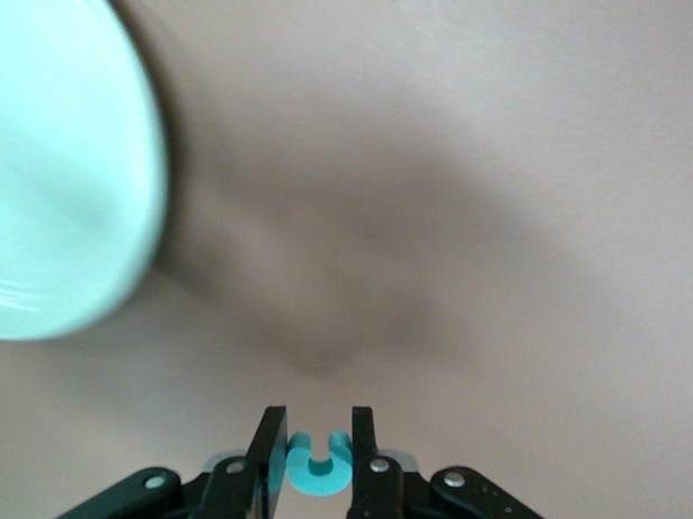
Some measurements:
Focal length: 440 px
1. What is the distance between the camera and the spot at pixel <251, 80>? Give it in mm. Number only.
188
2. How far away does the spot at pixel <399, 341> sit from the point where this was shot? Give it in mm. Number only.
223
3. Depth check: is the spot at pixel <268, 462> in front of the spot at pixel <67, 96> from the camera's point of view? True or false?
true
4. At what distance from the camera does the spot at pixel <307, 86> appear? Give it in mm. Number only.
186
